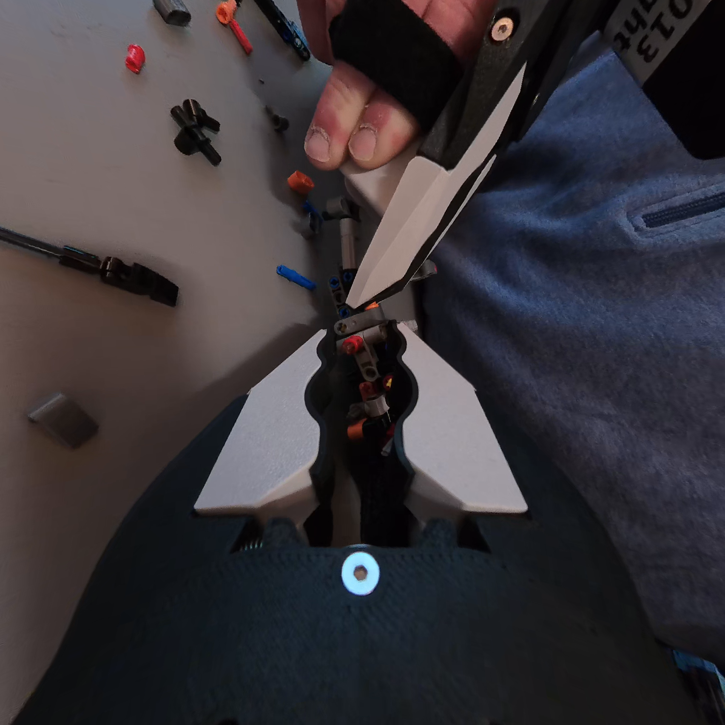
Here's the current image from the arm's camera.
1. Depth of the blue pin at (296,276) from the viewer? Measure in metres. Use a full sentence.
The distance from the camera to the blue pin at (296,276) is 0.164m.
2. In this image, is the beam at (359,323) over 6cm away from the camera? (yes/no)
yes
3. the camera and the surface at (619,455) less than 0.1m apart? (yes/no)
no
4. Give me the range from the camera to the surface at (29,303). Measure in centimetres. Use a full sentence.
Looking through the camera, the surface at (29,303) is about 8.5cm away.
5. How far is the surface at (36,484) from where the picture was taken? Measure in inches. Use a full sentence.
The range from the camera to the surface at (36,484) is 3.0in.
